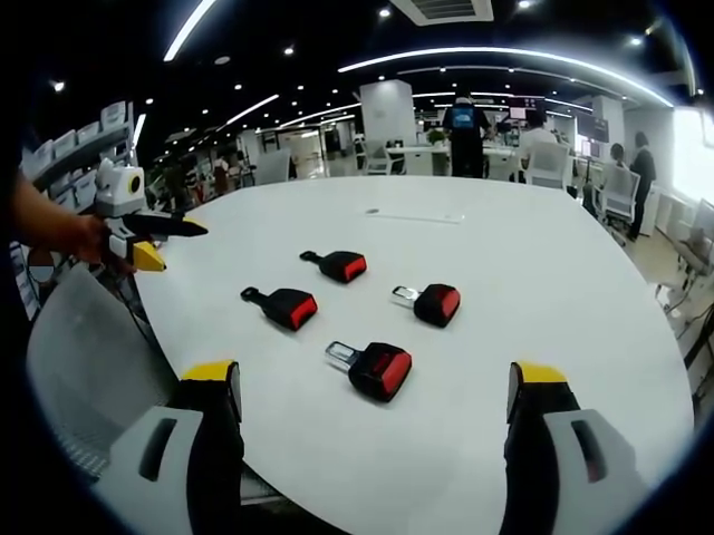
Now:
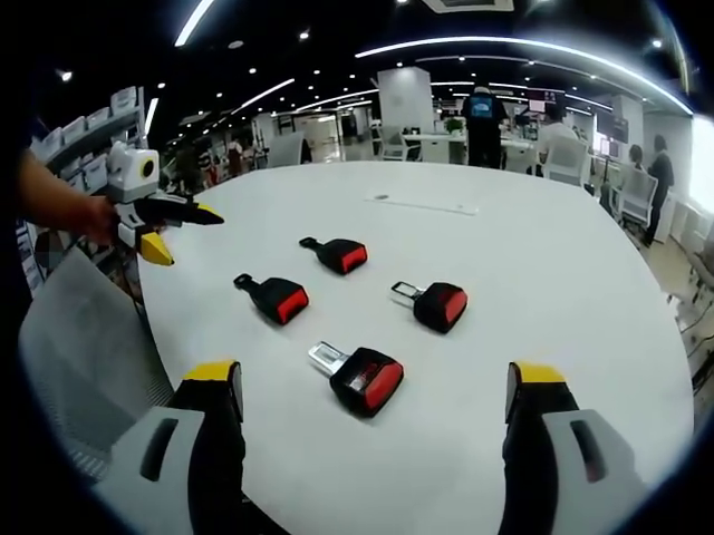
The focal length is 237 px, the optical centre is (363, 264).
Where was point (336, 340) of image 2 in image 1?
[348, 339]
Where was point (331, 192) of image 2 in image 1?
[323, 207]
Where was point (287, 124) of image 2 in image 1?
[271, 140]
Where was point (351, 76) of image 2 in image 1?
[334, 91]
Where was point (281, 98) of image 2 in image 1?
[265, 114]
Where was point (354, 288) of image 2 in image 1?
[356, 294]
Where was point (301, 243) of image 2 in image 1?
[302, 257]
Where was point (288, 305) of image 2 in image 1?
[299, 312]
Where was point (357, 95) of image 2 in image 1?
[340, 109]
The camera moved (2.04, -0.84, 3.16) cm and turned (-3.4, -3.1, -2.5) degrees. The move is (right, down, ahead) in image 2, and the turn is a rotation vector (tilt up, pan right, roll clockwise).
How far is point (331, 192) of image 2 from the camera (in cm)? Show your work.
Same point in image 1: (323, 207)
Lens distortion: small
Without the rotation = (323, 207) rotated by (3.4, 3.1, 2.5) degrees = (338, 191)
Parallax in x = 338 − 331 = 7 px, too small to triangulate
Estimated depth ≈ 76.5 cm
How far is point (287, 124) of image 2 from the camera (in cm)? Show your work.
Same point in image 1: (271, 140)
Lens distortion: too large to triangulate
Estimated depth ≈ 534.6 cm
